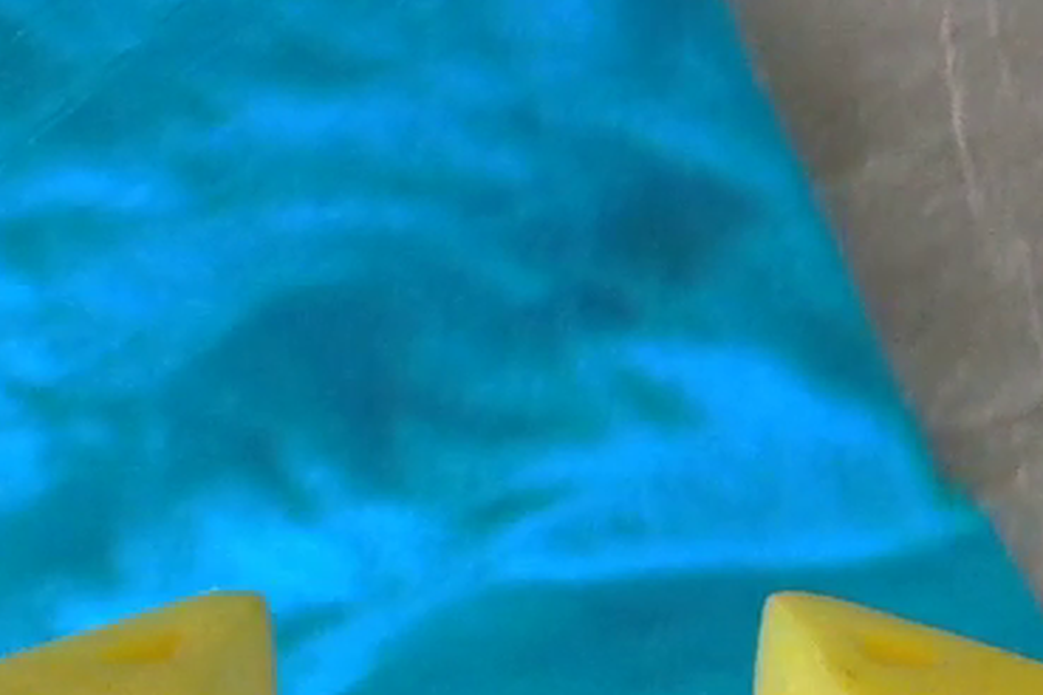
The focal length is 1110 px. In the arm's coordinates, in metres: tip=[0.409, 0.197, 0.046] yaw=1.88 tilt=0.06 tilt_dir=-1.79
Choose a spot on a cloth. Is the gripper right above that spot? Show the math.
Cloth: pixel (309, 272)
Spot straight below the gripper: (526, 519)
Error right in the image ≈ -0.020 m
Error up in the image ≈ 0.025 m
Image right, in the arm's axes = (cos(yaw), sin(yaw)) = (cos(1.88), sin(1.88)) = (-0.304, 0.953)
Image up, in the arm's axes = (-sin(yaw), cos(yaw)) = (-0.953, -0.304)
Move = error right × image right + error up × image up = -0.020 × (-0.304, 0.953) + 0.025 × (-0.953, -0.304) = (-0.018, -0.027) m
Target = tip + move = (0.409, 0.197) + (-0.018, -0.027) = (0.391, 0.170) m
Length of the move = √((-0.018)² + (-0.027)²) = 0.032 m
Lined up (within 0.02 m)? 0.032 ≥ 0.02, so no
